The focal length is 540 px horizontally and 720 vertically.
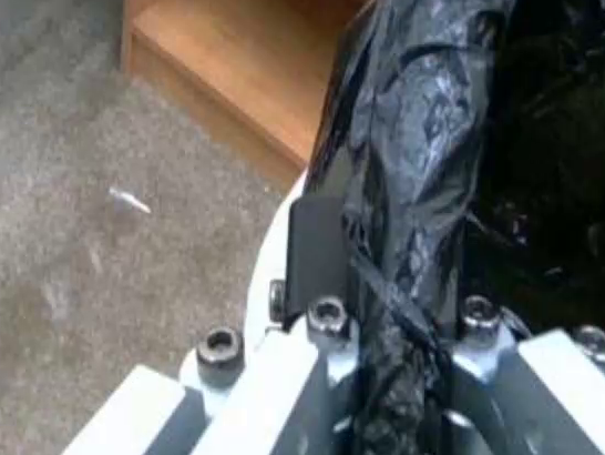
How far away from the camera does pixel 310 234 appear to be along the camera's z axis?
11.7 centimetres

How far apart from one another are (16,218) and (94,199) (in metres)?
0.079

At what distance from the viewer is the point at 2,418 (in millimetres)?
487

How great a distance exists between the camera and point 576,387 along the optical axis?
0.255 feet

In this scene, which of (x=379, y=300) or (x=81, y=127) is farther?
(x=81, y=127)

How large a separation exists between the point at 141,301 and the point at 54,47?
305mm

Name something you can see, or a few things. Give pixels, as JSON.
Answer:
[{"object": "black bag", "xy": [440, 66]}]

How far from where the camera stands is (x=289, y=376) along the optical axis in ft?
0.274

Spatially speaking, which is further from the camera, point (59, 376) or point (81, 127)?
point (81, 127)

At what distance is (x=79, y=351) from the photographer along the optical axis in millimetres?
534

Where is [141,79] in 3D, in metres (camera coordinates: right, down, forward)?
(-0.214, -0.148, 0.717)

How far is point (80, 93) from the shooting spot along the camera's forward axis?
2.219 feet

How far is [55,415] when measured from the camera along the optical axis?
1.645ft

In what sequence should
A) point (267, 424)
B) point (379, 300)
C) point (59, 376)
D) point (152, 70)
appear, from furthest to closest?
point (152, 70)
point (59, 376)
point (379, 300)
point (267, 424)

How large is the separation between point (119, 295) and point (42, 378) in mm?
93

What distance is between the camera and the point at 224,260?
2.056ft

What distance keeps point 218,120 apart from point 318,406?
0.624m

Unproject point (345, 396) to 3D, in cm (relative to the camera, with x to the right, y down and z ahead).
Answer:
(0.7, 2.2, 9.5)
